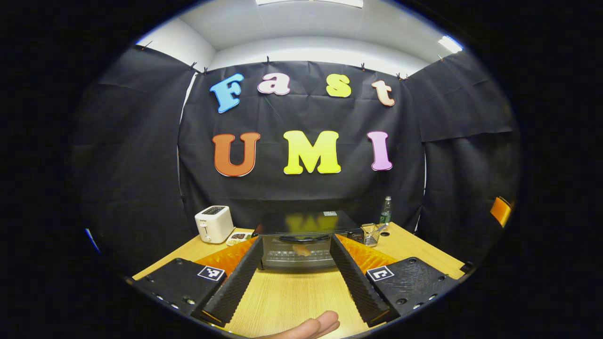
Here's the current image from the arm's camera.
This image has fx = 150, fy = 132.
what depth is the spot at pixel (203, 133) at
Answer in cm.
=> 87.9 centimetres or so.
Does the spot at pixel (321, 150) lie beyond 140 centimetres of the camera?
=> no
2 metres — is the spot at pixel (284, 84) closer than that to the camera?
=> yes
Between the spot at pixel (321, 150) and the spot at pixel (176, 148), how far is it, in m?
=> It comes to 1.012 metres.
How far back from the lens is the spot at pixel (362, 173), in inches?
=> I'd say 35.2 inches.
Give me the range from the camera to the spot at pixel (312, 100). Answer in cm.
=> That's 94.9 centimetres.
